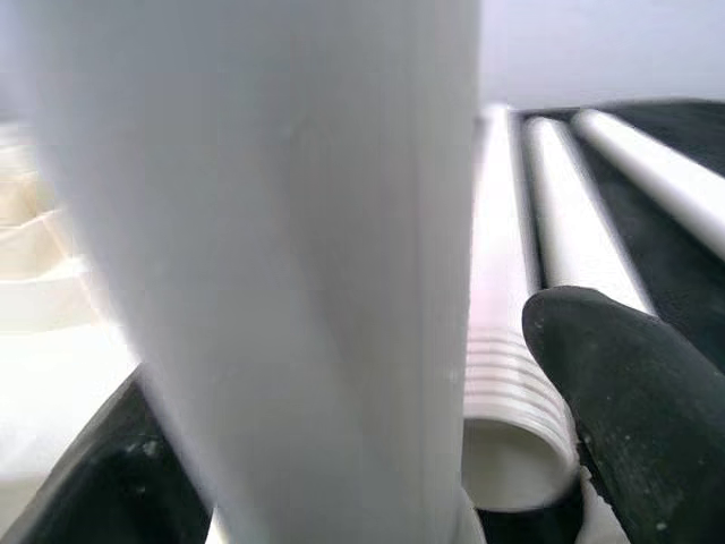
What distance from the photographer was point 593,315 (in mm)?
77

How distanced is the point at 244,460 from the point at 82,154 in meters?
0.056

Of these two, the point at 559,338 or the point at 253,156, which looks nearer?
the point at 253,156

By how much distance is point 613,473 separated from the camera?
0.066 metres

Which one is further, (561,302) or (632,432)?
(561,302)

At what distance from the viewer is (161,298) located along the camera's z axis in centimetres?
6.8

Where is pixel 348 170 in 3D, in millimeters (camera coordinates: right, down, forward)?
(-2, -13, 63)

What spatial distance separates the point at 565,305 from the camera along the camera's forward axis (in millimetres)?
88

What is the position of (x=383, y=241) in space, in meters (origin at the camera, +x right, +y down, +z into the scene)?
(0.003, -0.004, 0.070)

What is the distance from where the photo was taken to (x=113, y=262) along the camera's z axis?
0.081m

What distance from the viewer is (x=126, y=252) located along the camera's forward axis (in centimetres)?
7.1

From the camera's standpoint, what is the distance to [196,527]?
0.071 metres

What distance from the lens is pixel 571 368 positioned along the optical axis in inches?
3.08

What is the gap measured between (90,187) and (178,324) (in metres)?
0.032

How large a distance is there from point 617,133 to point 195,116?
0.417 meters

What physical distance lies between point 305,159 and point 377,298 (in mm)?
23

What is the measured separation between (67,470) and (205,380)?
2.0 centimetres

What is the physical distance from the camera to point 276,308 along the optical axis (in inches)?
2.53

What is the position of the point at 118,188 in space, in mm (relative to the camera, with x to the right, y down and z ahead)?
(-37, -12, 68)

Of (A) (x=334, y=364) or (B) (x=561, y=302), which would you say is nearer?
(A) (x=334, y=364)
